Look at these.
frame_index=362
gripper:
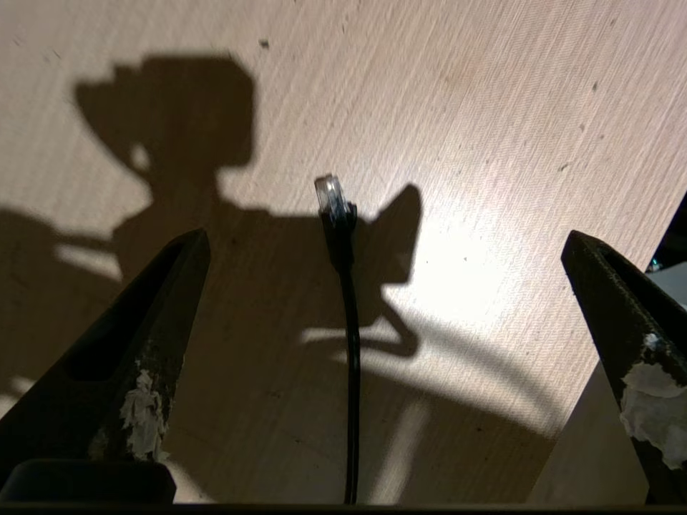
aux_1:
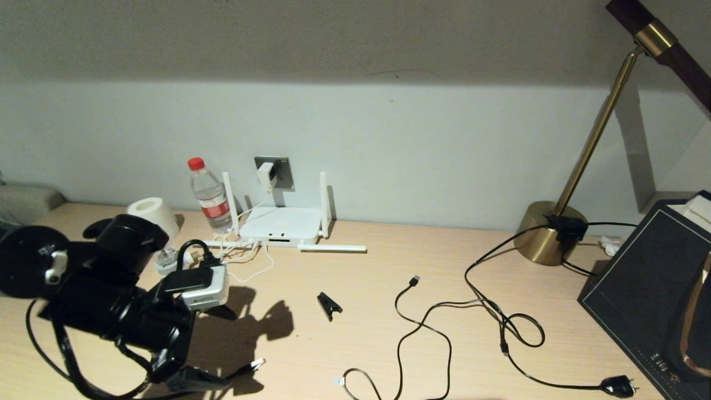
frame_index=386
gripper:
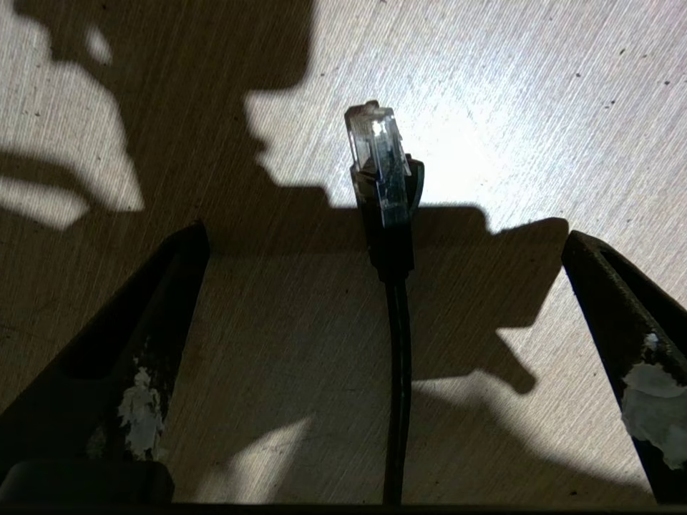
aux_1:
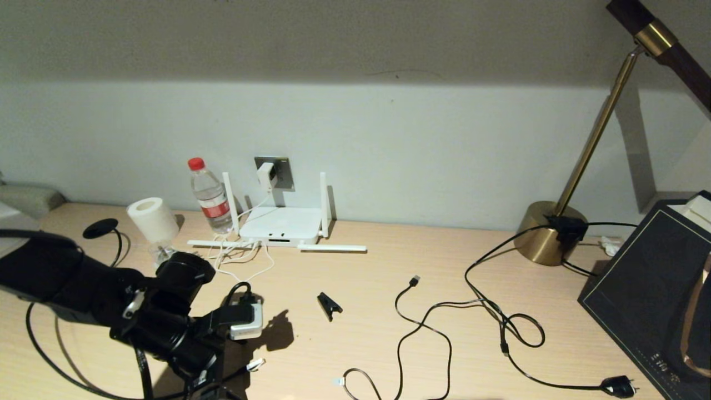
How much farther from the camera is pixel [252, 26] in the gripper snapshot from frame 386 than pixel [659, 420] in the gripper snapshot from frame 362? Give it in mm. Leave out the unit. 28
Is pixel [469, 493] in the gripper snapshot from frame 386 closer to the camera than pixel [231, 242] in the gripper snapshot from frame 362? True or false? True
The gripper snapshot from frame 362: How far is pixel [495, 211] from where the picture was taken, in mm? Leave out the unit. 225
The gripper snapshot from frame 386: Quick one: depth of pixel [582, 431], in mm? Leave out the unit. 154
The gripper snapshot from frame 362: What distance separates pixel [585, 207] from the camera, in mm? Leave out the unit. 228
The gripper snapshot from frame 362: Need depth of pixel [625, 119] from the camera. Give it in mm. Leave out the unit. 227
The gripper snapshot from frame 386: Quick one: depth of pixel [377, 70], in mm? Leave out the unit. 113
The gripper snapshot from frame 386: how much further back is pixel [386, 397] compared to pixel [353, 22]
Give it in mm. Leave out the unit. 42
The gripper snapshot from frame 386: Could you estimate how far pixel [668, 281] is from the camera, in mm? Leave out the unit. 134
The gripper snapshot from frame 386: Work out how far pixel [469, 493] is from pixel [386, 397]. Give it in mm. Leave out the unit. 52
